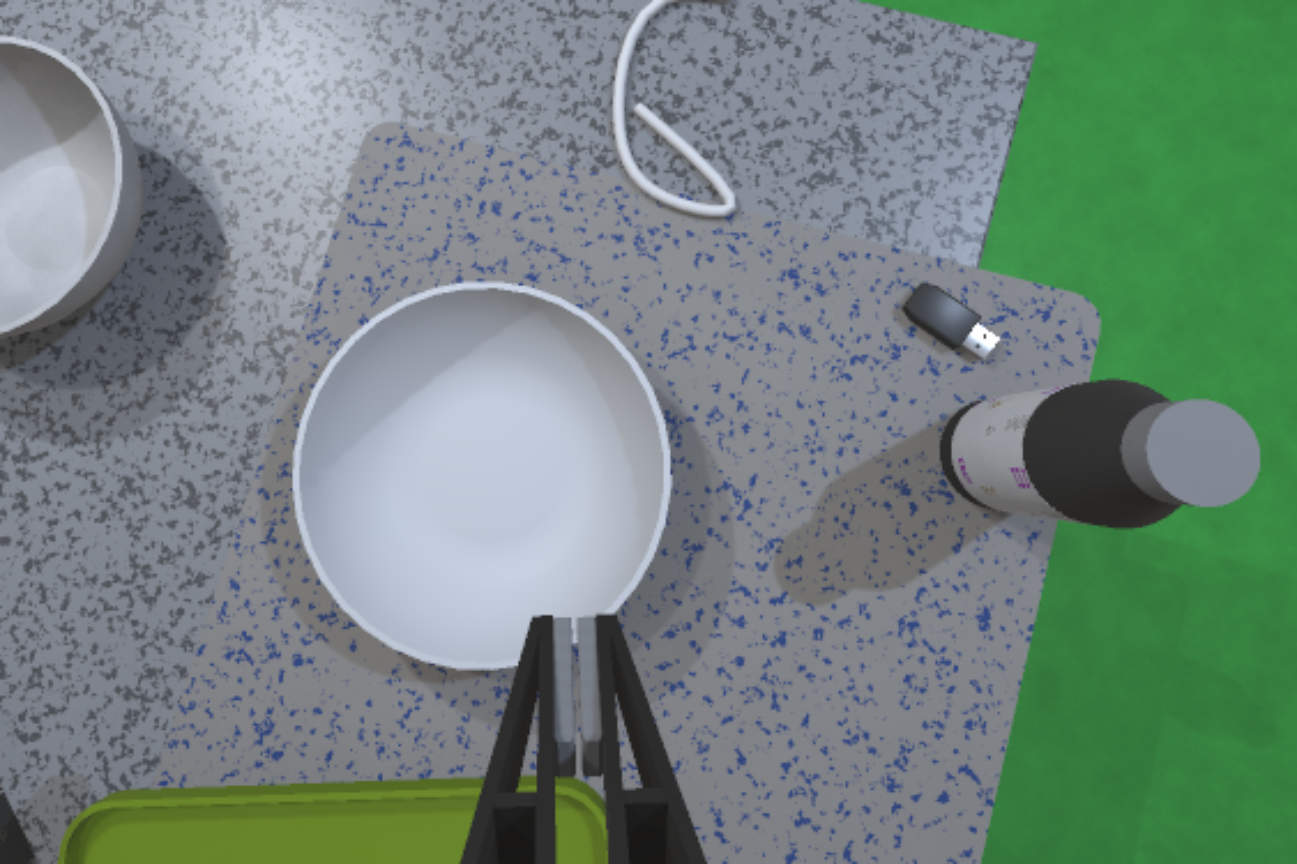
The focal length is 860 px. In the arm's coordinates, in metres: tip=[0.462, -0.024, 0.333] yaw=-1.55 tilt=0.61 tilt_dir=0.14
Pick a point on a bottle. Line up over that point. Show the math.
Bottle: pixel (1100, 455)
Where the gripper would land, going straight down: (622, 507)
Gap right in the image ≈ 0.150 m
Gap up in the image ≈ 0.018 m
Image right, in the arm's axes = (cos(yaw), sin(yaw)) = (cos(-1.55), sin(-1.55)) = (0.021, -1.000)
Image up, in the arm's axes = (-sin(yaw), cos(yaw)) = (1.000, 0.021)
Move = gap right × image right + gap up × image up = 0.150 × (0.021, -1.000) + 0.018 × (1.000, 0.021) = (0.021, -0.150) m
Target = tip + move = (0.462, -0.024) + (0.021, -0.150) = (0.483, -0.174) m
Length of the move = √(0.021² + (-0.150)²) = 0.151 m
Already lined up (within 0.02 m)? 0.151 ≥ 0.02, so no
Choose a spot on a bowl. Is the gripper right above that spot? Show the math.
Bowl: pixel (480, 473)
Where the gripper would land, going straight down: (622, 507)
Gap right in the image ≈ -0.065 m
Gap up in the image ≈ 0.016 m
Image right, in the arm's axes = (cos(yaw), sin(yaw)) = (cos(-1.55), sin(-1.55)) = (0.021, -1.000)
Image up, in the arm's axes = (-sin(yaw), cos(yaw)) = (1.000, 0.021)
Move = gap right × image right + gap up × image up = -0.065 × (0.021, -1.000) + 0.016 × (1.000, 0.021) = (0.015, 0.065) m
Target = tip + move = (0.462, -0.024) + (0.015, 0.065) = (0.477, 0.041) m
Length of the move = √(0.015² + 0.065²) = 0.067 m
Lined up (within 0.02 m)? 0.067 ≥ 0.02, so no
